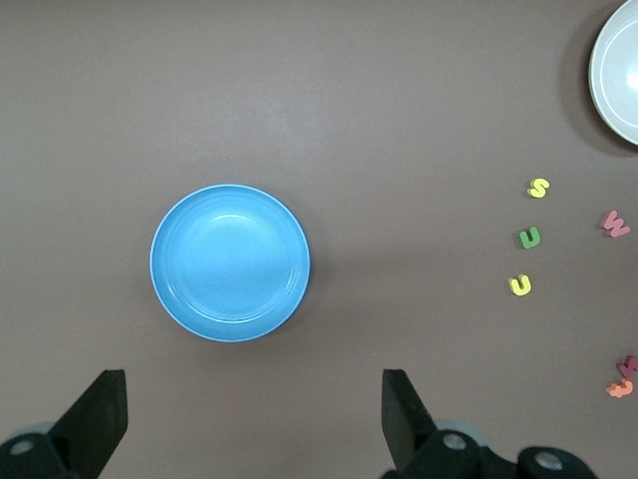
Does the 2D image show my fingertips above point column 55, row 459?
Yes

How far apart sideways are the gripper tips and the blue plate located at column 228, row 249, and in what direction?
Left 5.9 cm

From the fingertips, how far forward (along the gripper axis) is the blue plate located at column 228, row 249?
38.8 cm

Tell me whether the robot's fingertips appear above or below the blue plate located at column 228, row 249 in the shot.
Below

